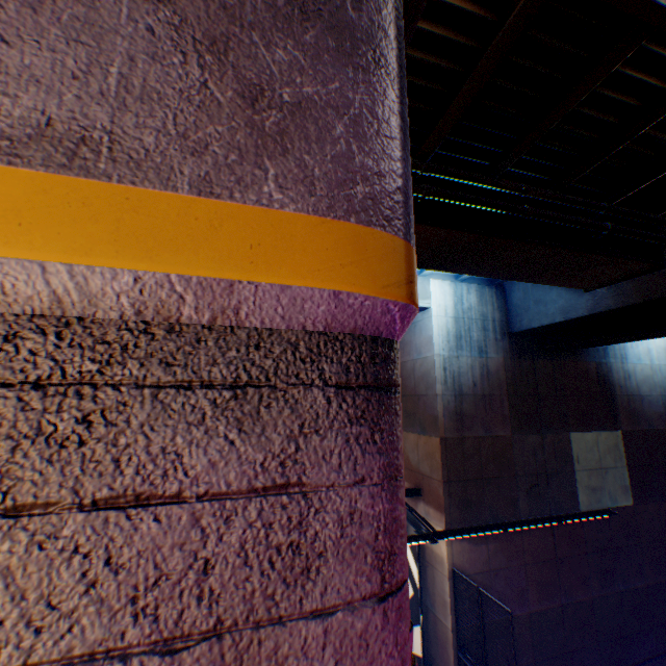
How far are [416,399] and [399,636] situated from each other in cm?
1274

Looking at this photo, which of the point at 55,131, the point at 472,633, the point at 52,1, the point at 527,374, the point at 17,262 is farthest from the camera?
the point at 527,374

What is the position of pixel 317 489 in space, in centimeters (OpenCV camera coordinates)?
(-6, 59, 126)

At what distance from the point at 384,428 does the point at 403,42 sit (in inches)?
86.7

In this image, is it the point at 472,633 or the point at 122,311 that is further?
the point at 472,633

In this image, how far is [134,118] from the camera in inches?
49.5

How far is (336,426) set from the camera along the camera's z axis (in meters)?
1.33

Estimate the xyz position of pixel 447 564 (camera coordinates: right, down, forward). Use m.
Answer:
(3.87, 7.80, 11.21)

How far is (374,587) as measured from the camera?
1280 mm

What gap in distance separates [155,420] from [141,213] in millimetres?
738

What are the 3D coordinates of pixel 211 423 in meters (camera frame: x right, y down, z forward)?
(-0.43, 0.32, 1.19)

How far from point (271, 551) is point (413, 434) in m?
13.4

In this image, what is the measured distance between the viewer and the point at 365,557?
128 cm

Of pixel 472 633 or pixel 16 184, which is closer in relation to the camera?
pixel 16 184

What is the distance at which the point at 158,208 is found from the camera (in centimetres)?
122

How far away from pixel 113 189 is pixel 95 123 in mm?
268

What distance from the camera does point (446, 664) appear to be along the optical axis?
1092 centimetres

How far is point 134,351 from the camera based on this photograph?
1164 mm

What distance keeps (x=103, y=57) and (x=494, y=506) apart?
1477 cm

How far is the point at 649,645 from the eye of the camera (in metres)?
13.0

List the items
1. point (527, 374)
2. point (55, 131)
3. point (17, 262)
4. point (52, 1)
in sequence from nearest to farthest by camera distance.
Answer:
1. point (17, 262)
2. point (55, 131)
3. point (52, 1)
4. point (527, 374)

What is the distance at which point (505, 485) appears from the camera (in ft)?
40.8

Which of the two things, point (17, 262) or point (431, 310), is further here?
point (431, 310)
